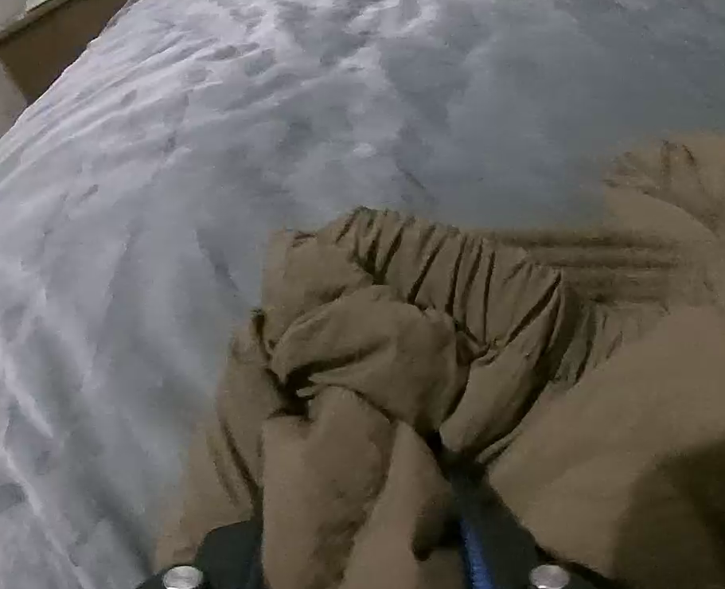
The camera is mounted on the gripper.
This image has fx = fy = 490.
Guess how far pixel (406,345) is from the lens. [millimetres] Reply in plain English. Seen from the camera, pixel (406,345) lies at a depth of 127 mm.
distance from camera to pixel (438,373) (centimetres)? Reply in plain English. Measured from the camera, pixel (438,373) is 13 cm away.
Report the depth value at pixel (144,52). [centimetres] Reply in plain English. Pixel (144,52) appears at a camera distance of 61 cm.
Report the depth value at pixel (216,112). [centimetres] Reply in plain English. The estimated depth of pixel (216,112) from the camera is 42 cm.
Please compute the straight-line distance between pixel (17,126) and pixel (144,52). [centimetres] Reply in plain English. Pixel (144,52) lies at a distance from pixel (17,126) of about 22 cm.
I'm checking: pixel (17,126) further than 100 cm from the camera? no
